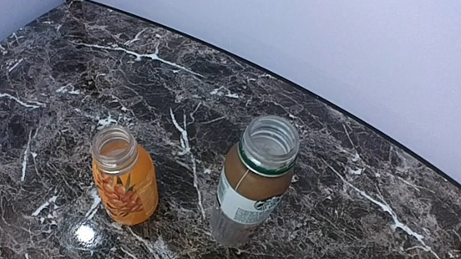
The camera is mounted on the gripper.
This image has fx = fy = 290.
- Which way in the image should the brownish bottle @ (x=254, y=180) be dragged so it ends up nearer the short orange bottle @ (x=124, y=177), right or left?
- left
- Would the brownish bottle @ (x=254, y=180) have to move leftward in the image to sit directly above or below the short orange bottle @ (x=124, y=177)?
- yes
